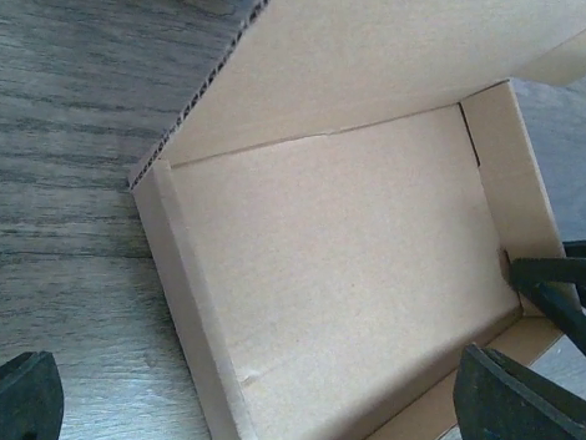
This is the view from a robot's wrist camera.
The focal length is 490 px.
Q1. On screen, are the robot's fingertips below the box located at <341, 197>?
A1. Yes.

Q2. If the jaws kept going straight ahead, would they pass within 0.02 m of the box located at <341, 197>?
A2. No.

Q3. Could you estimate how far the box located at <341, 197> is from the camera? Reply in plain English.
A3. Somewhere near 0.213 m.

